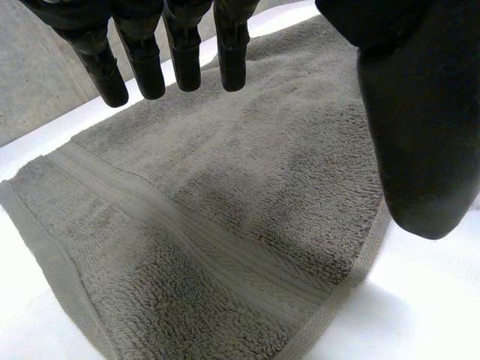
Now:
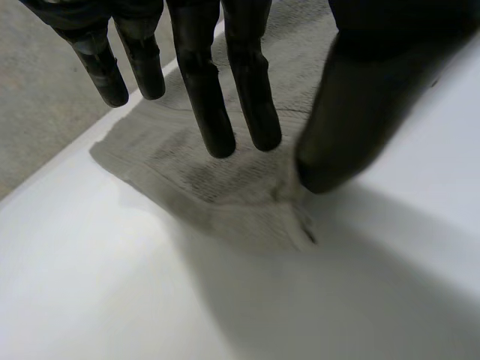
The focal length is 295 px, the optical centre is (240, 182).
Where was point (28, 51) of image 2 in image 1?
out of view
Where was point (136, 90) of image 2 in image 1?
[28, 134]
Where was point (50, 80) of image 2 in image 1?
out of view
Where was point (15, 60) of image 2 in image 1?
out of view
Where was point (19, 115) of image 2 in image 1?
out of view
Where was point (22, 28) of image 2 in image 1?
out of view
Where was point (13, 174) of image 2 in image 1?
out of view
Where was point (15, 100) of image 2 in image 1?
out of view
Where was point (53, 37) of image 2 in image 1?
out of view
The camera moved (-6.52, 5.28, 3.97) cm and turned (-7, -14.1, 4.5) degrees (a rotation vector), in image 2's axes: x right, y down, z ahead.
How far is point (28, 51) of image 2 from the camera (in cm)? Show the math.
In image 1: out of view, so can't triangulate
Estimated depth ≈ 54.2 cm
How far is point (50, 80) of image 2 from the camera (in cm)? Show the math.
In image 1: out of view, so can't triangulate
Estimated depth ≈ 57.2 cm
